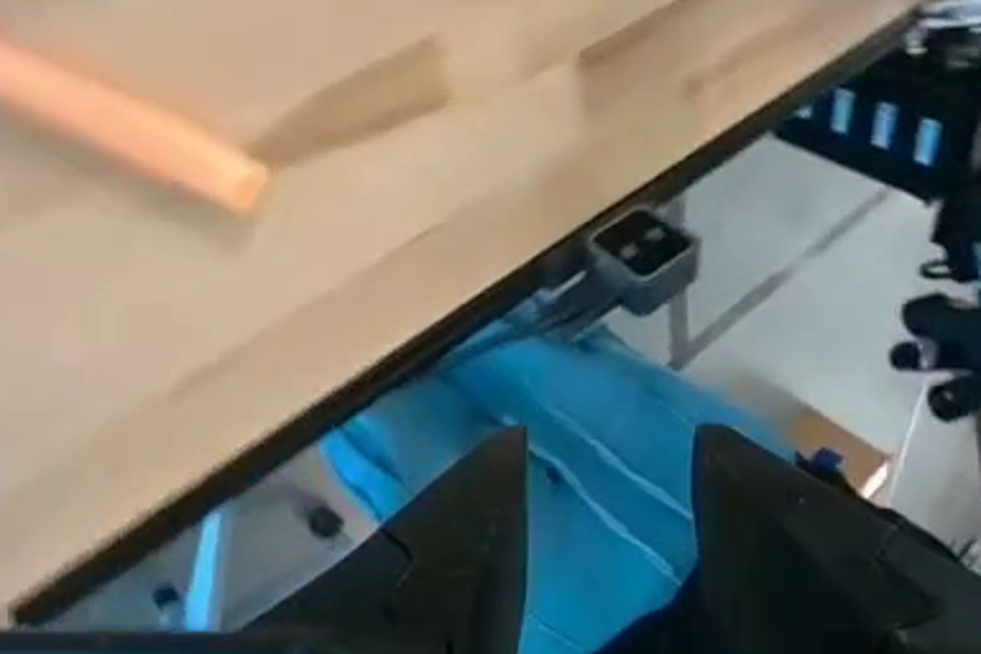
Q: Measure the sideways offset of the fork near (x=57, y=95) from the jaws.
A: left 15.7 cm
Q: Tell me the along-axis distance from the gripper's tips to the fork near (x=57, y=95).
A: 15.8 cm
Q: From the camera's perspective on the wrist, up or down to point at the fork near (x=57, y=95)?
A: up
